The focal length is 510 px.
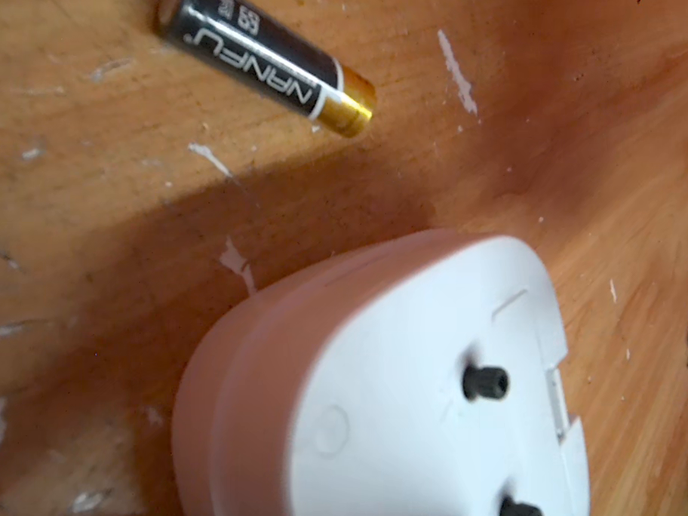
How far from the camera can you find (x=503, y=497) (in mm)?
99

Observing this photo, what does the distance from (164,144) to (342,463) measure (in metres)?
0.07

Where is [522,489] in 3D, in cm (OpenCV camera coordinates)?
(3.7, 4.6, 10.4)

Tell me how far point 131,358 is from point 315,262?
0.05 meters

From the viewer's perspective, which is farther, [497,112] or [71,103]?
[497,112]

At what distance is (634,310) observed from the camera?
0.872ft

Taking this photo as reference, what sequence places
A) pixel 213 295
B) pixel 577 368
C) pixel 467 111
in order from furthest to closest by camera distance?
pixel 577 368 → pixel 467 111 → pixel 213 295

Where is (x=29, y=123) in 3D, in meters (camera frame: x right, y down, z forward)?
(-0.052, -0.021, 0.085)

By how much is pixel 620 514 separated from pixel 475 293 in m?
0.21

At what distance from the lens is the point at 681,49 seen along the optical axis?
0.35m

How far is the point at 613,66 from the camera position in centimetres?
26.4

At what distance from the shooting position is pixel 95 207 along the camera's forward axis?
9.1 centimetres

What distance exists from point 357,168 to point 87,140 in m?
0.07

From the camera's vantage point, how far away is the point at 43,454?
0.08m

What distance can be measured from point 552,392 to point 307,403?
7.3 centimetres

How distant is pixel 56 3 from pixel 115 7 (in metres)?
0.01

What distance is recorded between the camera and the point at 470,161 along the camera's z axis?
0.566 ft

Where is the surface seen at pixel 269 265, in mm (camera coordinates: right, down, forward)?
(-17, 2, 115)

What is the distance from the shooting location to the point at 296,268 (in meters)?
0.12

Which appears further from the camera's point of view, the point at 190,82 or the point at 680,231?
the point at 680,231

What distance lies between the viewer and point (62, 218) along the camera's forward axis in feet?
0.29

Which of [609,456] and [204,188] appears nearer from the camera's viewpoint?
[204,188]

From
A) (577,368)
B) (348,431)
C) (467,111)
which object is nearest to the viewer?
(348,431)
